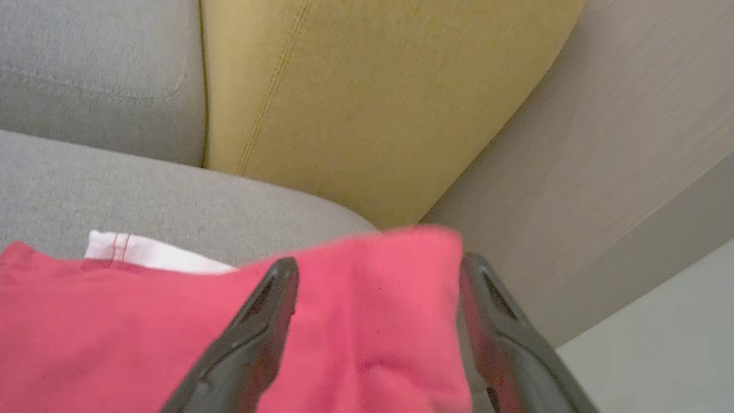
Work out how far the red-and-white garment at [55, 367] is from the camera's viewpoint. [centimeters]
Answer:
14.4 centimeters, roughly.
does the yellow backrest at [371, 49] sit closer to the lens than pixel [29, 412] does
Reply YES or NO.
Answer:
NO
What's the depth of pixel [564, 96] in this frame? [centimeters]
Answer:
Pixel [564, 96] sits about 44.4 centimeters away.
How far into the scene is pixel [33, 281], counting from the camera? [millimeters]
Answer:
Around 168 millimeters.
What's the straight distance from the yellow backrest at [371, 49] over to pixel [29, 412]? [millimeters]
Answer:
They're about 337 millimeters apart.
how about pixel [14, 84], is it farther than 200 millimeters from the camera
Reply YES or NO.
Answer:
YES
